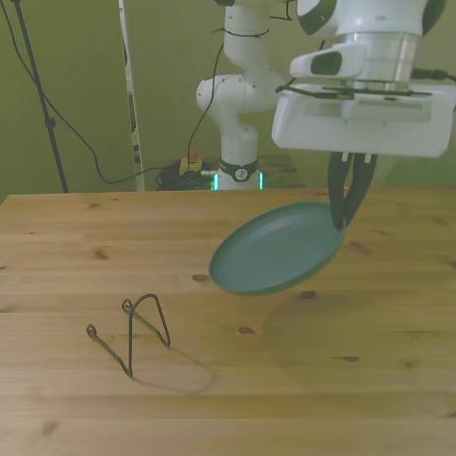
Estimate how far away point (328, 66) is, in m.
0.41
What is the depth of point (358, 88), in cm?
41.9
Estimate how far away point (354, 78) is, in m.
0.42
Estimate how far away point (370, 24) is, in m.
0.39
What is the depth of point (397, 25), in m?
0.38
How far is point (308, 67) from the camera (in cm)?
40.9
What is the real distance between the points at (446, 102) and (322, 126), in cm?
13.4
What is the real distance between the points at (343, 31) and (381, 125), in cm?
11.3
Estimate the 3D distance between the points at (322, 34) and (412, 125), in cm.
16.2
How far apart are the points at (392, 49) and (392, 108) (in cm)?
6.9
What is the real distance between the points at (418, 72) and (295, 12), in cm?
17.0
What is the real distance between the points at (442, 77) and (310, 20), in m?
0.16
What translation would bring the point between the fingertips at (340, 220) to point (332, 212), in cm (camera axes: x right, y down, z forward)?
-1.1, -1.0, -0.2
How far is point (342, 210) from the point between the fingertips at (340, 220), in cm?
2.0
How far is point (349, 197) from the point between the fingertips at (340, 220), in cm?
3.4
